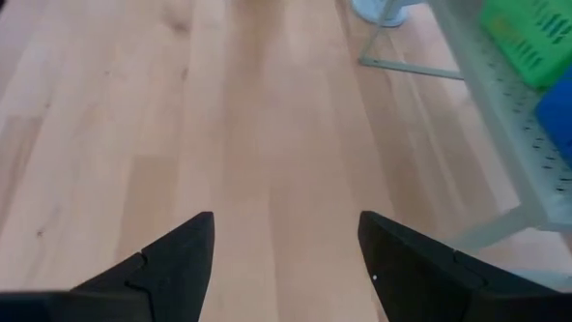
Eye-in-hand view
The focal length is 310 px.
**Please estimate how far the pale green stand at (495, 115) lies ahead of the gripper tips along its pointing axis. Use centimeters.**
To be level with the pale green stand at (495, 115), the gripper must still advance 12.7 cm.

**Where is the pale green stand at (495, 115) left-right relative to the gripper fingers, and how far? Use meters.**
Taken left-right from the claw, the pale green stand at (495, 115) is located 0.156 m to the right.

